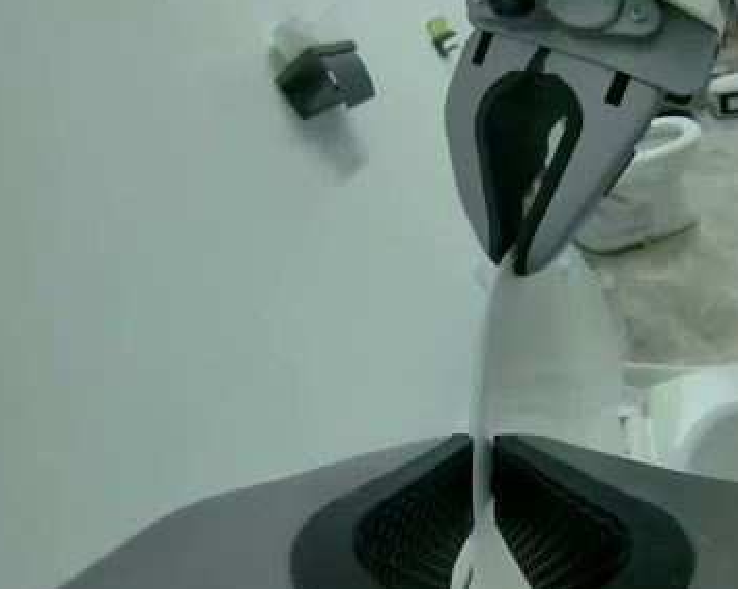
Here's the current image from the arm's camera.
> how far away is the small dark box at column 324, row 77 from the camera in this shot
558 mm.
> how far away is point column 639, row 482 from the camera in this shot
52 mm.
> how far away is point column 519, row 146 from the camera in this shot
143 mm.
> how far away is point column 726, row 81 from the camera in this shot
966 mm.
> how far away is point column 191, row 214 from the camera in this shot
434 mm.
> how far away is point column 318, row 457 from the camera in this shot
474 mm.
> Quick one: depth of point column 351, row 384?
556 mm.
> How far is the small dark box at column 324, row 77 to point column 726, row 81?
2763 mm.
